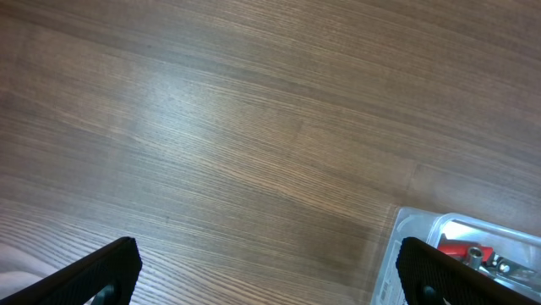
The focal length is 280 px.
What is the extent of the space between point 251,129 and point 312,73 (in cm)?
10.8

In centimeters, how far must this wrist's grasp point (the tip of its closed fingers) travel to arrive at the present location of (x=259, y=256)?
27.9

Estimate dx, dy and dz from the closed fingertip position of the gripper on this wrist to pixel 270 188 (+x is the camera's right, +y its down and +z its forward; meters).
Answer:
(0.000, 0.011, 0.261)

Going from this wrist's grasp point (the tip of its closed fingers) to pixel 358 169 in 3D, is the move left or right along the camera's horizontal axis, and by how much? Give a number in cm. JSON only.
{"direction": "right", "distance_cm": 11.5}

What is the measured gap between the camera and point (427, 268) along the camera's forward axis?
0.258ft

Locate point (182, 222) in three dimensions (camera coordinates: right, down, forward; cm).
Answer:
(-11.5, 8.8, 35.2)

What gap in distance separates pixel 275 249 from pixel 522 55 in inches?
16.61

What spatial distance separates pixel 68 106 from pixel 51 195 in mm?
115

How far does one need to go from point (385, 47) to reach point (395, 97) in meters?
0.066

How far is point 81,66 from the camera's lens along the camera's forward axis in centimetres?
34.8

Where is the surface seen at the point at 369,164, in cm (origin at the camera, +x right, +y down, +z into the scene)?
(12.9, 1.5, 36.0)

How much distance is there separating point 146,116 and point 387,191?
0.328m

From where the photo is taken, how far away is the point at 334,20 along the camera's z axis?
14.12 inches

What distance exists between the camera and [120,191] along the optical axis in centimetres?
34.9

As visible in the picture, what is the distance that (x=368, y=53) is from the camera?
0.360 metres

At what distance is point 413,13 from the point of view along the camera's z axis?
36.2 cm

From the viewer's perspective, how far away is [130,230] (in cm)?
35.0

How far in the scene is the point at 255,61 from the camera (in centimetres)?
35.5

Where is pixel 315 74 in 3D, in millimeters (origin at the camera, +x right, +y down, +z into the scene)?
(57, -103, 358)

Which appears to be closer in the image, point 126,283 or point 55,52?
point 126,283

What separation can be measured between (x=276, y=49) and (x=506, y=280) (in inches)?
17.02

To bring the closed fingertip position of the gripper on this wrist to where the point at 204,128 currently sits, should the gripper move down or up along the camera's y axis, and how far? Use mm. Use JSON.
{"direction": "up", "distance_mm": 66}

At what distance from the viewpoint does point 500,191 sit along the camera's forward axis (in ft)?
1.203

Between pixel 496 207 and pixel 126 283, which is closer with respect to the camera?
pixel 126 283
